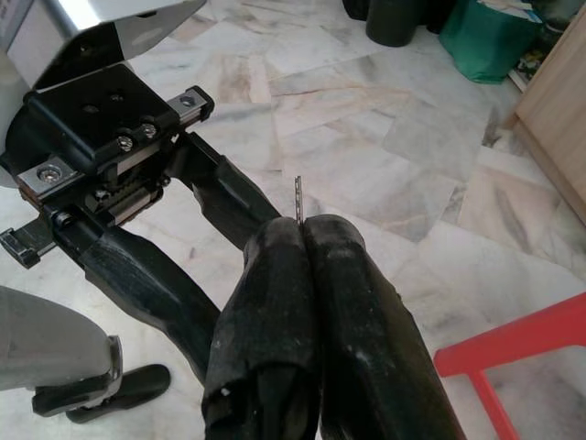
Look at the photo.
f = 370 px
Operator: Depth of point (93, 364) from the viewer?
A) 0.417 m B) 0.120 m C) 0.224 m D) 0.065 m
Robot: A)
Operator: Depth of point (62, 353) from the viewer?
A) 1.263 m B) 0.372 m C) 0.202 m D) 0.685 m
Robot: B)
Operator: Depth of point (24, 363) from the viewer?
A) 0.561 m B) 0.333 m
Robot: B)
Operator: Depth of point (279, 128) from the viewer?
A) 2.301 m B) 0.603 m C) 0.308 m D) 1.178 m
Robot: D)
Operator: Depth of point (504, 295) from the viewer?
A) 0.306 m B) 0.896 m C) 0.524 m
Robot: B)
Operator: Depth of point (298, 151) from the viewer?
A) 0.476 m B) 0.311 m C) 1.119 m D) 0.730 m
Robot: C)
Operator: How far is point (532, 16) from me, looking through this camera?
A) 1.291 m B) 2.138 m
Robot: A)
